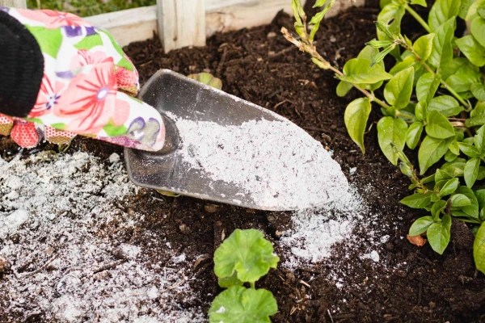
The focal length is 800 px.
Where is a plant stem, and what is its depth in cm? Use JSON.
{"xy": [339, 73], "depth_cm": 59.3}
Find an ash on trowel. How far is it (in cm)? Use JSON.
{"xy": [264, 161], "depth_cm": 56.3}
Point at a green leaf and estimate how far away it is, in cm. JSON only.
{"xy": [245, 256], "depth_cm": 49.9}
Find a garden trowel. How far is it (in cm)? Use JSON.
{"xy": [171, 155], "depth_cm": 55.8}
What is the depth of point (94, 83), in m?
0.464
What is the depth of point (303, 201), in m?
0.547
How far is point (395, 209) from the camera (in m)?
0.576
